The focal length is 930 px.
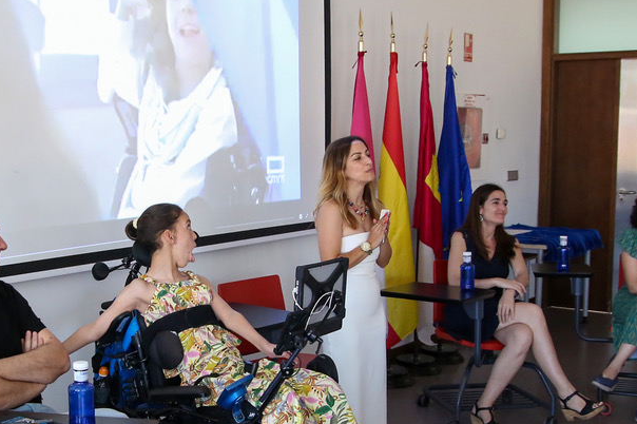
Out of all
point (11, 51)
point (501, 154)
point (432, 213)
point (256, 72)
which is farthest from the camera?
point (501, 154)

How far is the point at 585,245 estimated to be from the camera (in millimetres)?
7018

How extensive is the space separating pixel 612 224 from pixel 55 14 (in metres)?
5.85

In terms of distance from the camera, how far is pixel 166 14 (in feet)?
14.1

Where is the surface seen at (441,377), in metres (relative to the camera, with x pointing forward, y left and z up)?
(5.96, -0.77, -1.05)

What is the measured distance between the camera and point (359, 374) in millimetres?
3979

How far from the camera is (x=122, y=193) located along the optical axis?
4.06 metres

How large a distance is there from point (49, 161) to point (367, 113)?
2.34 m

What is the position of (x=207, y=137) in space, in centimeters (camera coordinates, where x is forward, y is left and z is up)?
(457, 55, 37)

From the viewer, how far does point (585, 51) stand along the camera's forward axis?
8.29 m

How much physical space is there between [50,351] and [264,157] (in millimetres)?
2274

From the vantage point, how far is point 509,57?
780 centimetres

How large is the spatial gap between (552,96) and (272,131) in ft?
13.2

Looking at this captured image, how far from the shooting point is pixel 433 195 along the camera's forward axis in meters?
6.15

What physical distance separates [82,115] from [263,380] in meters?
1.43

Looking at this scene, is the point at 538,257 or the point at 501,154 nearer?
the point at 538,257

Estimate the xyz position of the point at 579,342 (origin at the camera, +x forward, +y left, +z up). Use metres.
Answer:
(7.05, -1.89, -0.96)

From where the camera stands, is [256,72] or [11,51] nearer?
[11,51]

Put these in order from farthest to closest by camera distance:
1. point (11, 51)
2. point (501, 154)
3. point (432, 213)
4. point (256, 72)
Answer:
point (501, 154) > point (432, 213) > point (256, 72) > point (11, 51)

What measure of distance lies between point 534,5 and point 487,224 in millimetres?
3669

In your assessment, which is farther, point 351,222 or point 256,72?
point 256,72

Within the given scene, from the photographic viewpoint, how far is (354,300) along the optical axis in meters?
4.00

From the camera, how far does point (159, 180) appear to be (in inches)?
169
